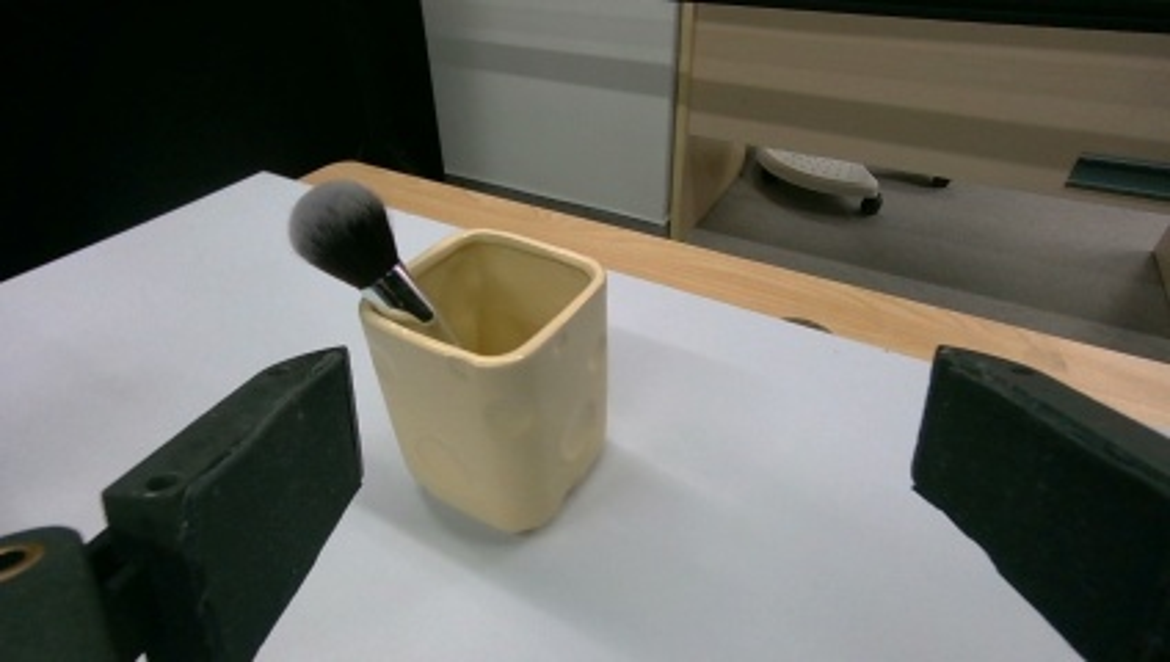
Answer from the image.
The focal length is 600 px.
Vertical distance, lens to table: 239 millimeters
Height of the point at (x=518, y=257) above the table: 100 millimeters
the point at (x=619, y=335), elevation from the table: 0 millimeters
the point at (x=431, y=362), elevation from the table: 101 millimeters
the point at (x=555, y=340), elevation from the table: 104 millimeters
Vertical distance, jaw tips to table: 166 millimeters
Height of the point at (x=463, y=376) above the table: 100 millimeters
